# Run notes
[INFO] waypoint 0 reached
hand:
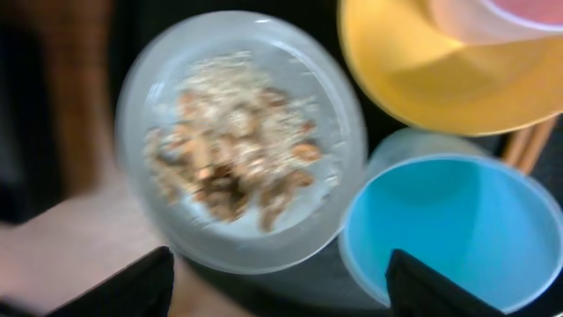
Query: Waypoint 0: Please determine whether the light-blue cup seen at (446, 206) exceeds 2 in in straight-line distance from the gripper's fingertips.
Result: Yes.
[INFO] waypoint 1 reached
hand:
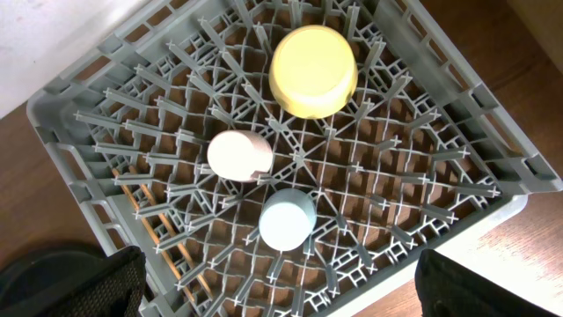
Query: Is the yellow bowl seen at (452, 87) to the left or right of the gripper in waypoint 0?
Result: right
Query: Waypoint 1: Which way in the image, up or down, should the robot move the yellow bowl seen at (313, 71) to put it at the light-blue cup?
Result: down
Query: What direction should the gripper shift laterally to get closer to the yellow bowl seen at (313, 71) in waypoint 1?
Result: right
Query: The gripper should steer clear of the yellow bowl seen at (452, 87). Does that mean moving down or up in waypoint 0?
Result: down
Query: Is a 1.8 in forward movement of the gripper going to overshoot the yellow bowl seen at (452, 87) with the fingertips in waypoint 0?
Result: No.
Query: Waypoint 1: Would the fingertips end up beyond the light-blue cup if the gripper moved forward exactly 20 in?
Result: Yes.
